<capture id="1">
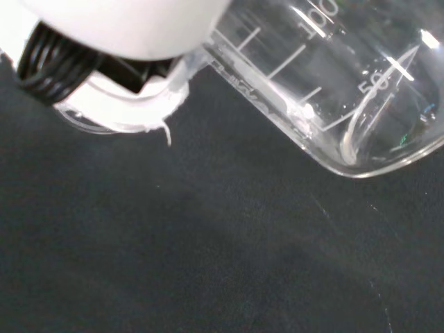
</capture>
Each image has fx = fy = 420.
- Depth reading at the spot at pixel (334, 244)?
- ~24.9 cm
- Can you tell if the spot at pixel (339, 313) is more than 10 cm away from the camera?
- Yes
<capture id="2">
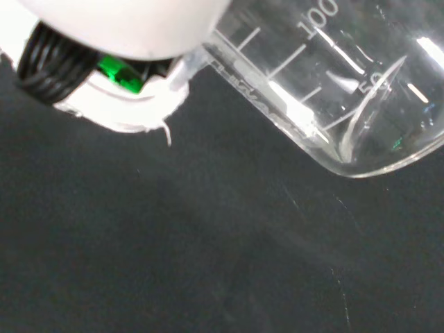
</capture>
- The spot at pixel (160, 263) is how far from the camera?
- ~23.0 cm
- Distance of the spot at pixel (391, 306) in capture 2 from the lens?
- ~27.5 cm
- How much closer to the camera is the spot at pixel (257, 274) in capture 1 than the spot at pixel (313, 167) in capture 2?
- 5.2 cm
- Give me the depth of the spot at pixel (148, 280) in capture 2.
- ~22.5 cm
